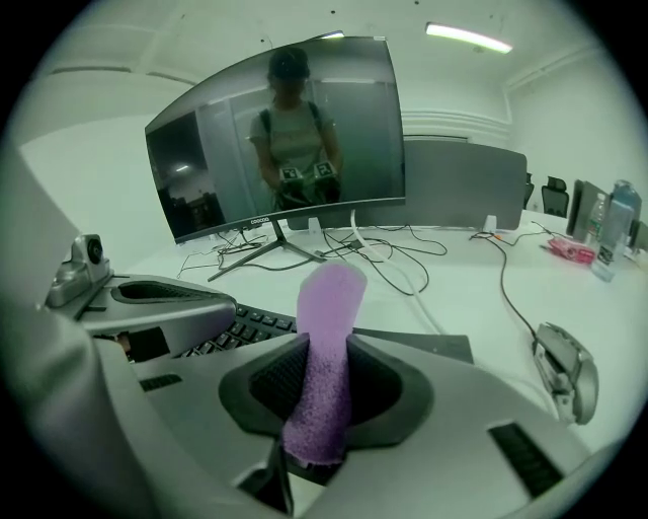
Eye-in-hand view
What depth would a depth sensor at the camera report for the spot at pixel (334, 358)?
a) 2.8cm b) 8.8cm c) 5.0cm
b
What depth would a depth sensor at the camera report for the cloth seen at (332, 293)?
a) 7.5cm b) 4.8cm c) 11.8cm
c
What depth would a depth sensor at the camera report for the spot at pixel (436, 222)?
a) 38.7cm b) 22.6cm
a
